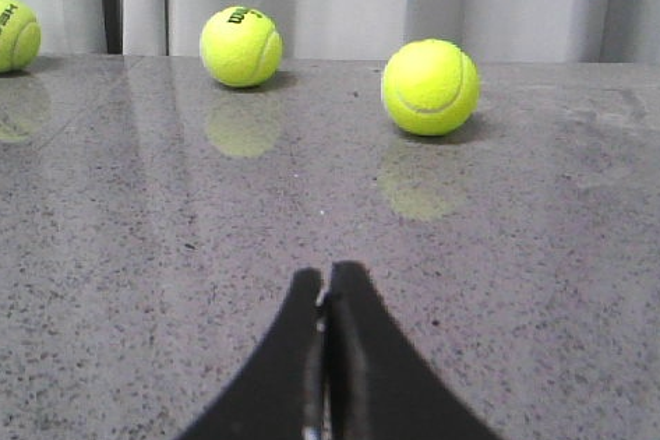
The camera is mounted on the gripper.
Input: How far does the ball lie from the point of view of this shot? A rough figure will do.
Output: 0.46 meters
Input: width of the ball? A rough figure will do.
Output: 0.07 meters
